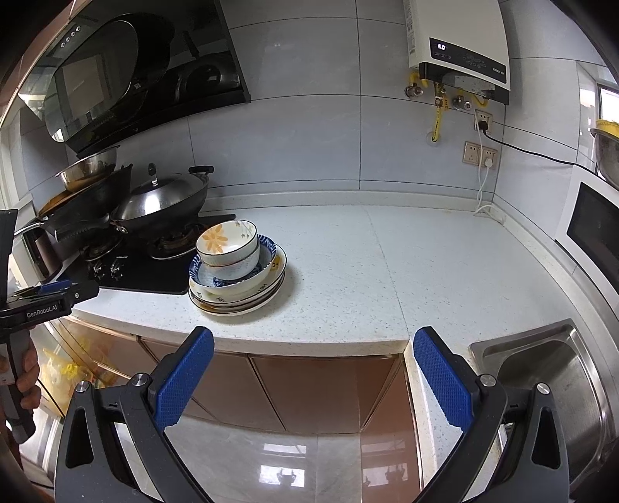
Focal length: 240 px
The image puts the grey tiled wall located at column 309, row 146 at a depth of 703 mm.
Seen from the camera, the speckled white countertop located at column 387, row 271 lies at a depth of 489 mm.
The spot at column 331, row 353 is at a depth of 364 mm.
The spot at column 349, row 421 lies at roughly 667 mm from the camera.
Going straight from the spot at column 349, row 421 to the grey tiled wall located at column 309, row 146 covers 934 mm.
In camera coordinates, the spot at column 281, row 349 has a depth of 365 mm.
